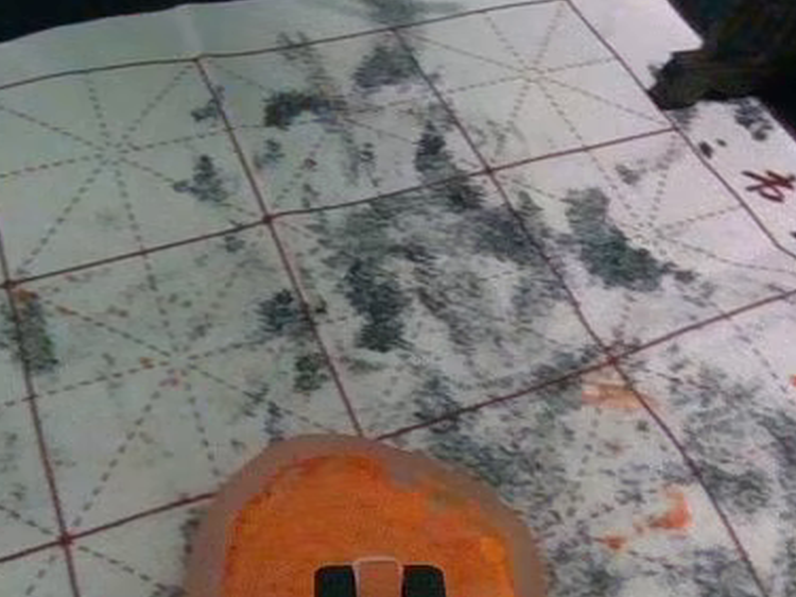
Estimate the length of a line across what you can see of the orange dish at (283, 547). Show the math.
True span ≈ 10.3 cm
Edges: (185, 573), (534, 541)
Apparent span = √((534 − 185)² + (573 − 541)²) = 350 px
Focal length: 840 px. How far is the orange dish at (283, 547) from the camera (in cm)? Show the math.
Distance = focal length × true span ÷ apparent span = 840 × 10.3 ÷ 350 = 24.7 cm
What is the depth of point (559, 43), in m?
0.405
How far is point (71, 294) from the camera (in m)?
0.299
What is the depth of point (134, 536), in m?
0.254
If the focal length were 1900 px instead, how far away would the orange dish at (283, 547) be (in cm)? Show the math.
Distance = focal length × true span ÷ apparent span = 1900 × 10.3 ÷ 350 = 55.9 cm
